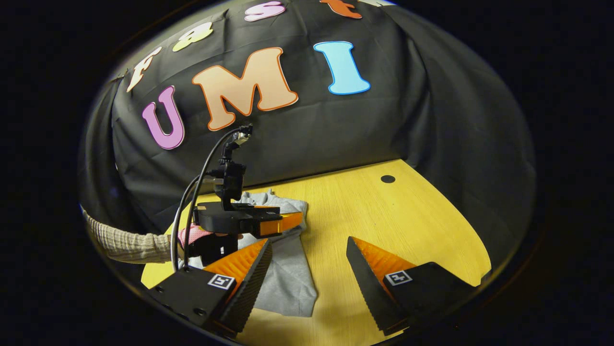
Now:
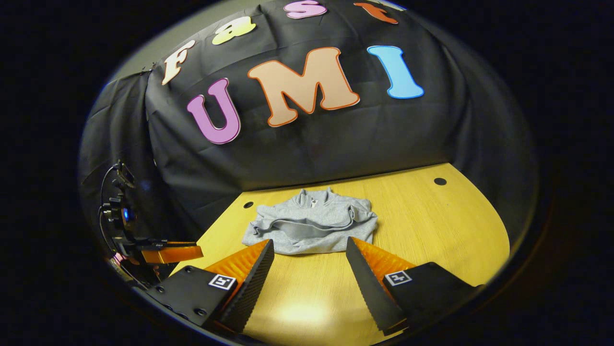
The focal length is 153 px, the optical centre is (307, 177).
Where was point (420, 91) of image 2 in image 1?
[365, 86]
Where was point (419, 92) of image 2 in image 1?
[364, 87]
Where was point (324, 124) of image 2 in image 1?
[262, 125]
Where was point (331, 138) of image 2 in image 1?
[269, 139]
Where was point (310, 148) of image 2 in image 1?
[248, 150]
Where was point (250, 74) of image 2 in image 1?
[194, 80]
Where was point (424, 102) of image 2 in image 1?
[370, 97]
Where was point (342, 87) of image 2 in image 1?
[280, 87]
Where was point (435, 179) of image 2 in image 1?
[383, 177]
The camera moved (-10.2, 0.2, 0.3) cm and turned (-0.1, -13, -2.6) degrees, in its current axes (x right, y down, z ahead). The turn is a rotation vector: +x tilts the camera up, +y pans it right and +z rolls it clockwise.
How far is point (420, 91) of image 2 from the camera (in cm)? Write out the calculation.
In image 1: (365, 86)
Lens distortion: too large to triangulate
Depth by eye ≈ 39.9 cm
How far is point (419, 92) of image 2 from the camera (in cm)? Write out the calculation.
In image 1: (364, 87)
Lens distortion: too large to triangulate
Depth by eye ≈ 40.3 cm
